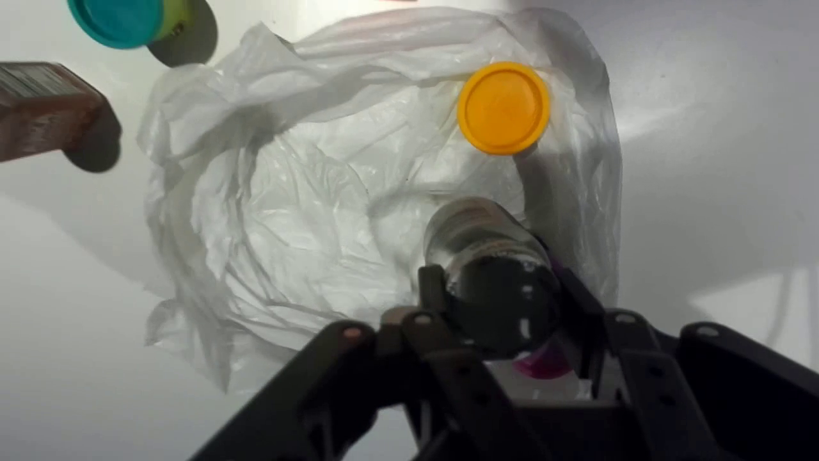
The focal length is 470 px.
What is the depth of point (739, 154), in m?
0.32
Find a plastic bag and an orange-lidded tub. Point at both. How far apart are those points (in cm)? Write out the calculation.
Plastic bag: at (320, 192), depth ~ 34.0 cm
Orange-lidded tub: at (503, 107), depth ~ 26.6 cm
Difference across the image ~ 12.5 cm
Depth difference = 34.0 - 26.6 = 7.4 cm
Straight-line distance = sqrt(difference across the image**2 + depth difference**2) = sqrt(12.5**2 + 7.4**2) = 14.5 cm
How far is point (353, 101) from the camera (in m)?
0.31
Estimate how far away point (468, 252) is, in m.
0.16
